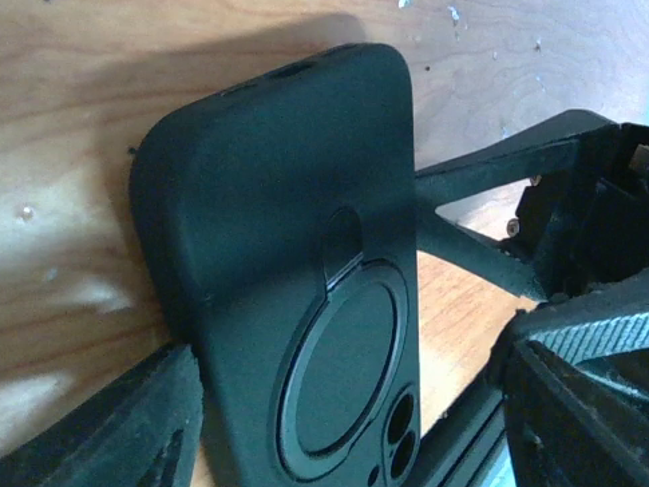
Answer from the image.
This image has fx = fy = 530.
forward distance from the fingertips along the gripper's pointing direction to the case at pixel (309, 248) = 0.02 m
TCP lateral offset to the case at pixel (309, 248) = Left 0.01 m
